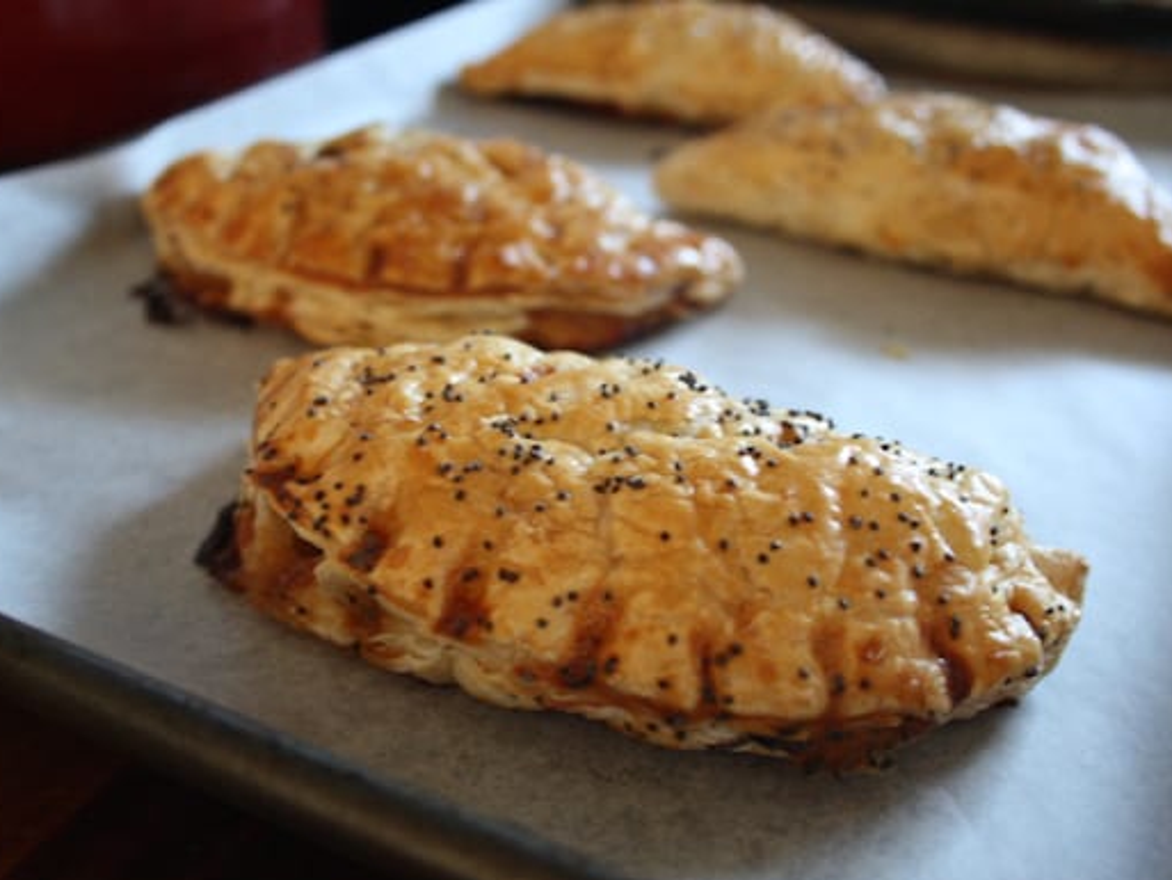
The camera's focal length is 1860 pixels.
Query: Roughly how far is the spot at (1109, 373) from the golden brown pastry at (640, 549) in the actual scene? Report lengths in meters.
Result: The distance is about 0.157m.
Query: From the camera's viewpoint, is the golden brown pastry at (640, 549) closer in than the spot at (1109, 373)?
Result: yep
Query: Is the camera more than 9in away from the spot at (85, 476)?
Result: yep
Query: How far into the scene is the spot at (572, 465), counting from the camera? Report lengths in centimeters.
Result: The camera is 29.7cm from the spot at (572, 465).
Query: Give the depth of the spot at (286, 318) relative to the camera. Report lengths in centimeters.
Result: 39.2cm.
